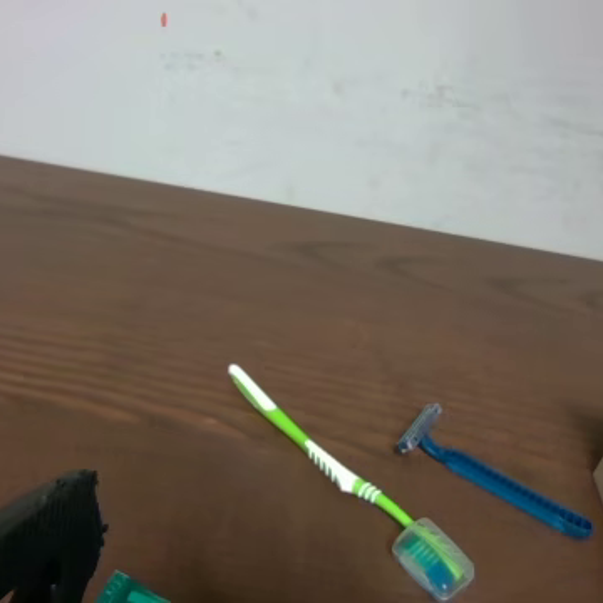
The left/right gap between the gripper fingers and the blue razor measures 0.08 meters right.
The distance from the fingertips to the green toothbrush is 0.19 meters.
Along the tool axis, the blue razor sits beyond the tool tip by 0.17 meters.
